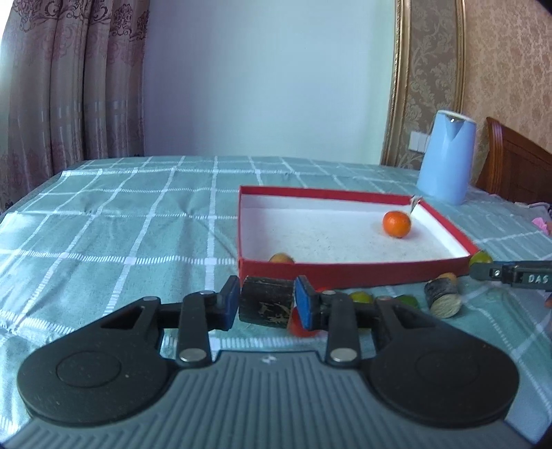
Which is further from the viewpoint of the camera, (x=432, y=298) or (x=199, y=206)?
(x=199, y=206)

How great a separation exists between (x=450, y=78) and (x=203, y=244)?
1.31m

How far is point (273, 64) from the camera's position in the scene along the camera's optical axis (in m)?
1.04

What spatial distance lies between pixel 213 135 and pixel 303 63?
56.2 cm

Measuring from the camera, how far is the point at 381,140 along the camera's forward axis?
1137mm

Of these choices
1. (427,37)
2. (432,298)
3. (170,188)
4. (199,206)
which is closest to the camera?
(432,298)

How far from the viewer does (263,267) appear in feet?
0.70

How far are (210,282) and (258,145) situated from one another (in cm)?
106.8

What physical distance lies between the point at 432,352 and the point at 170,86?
4.512 feet

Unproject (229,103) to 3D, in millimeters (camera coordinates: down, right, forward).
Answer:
(-553, -191, 1140)

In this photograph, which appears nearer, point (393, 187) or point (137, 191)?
point (137, 191)

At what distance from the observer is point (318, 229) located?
13.47 inches

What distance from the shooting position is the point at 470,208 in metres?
0.53

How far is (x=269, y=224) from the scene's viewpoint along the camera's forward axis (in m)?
0.34

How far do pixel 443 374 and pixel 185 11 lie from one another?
146.4 centimetres

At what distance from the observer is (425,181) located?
0.59 meters

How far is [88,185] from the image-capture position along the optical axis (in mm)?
421

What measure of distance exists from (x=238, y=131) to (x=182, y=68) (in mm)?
446

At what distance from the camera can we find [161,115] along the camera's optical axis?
3.851 ft

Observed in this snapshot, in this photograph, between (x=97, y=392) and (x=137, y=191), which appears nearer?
(x=97, y=392)

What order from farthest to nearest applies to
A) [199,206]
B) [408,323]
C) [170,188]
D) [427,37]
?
[427,37]
[170,188]
[199,206]
[408,323]

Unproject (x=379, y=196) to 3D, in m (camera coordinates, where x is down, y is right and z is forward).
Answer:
(-0.037, 0.189, 0.411)

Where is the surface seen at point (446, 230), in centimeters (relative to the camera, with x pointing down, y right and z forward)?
(1.9, 28.1, 33.5)
